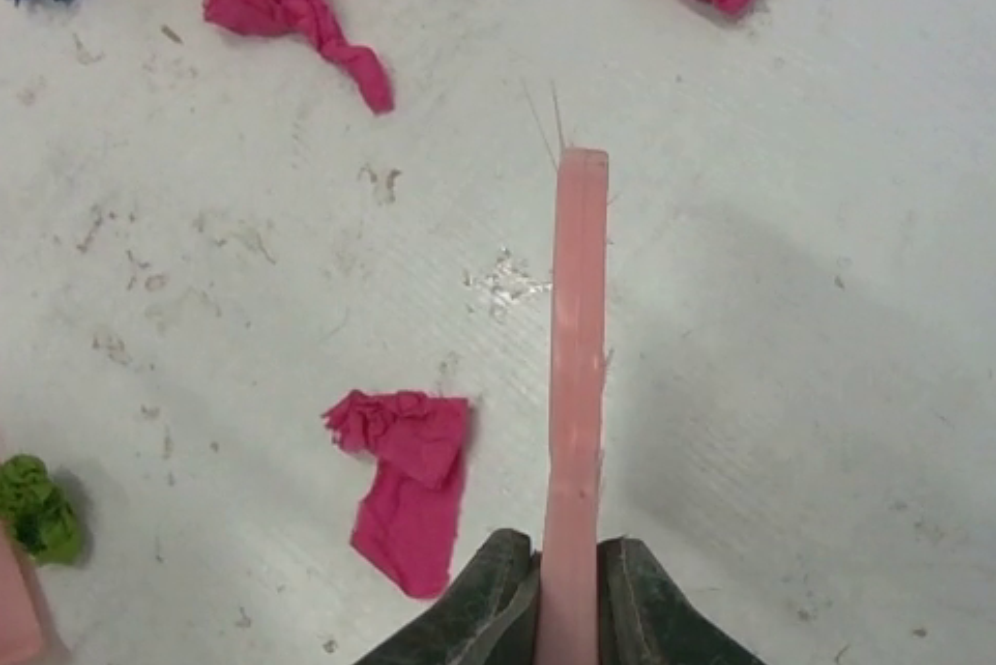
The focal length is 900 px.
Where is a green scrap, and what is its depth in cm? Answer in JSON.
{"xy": [27, 510], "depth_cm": 35.1}
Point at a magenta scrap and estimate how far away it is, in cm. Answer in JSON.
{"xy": [404, 483], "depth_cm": 35.0}
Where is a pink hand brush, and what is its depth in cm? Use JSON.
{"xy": [578, 402], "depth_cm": 15.6}
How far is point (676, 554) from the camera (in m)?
0.336
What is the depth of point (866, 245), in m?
0.341
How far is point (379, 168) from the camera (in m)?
0.371
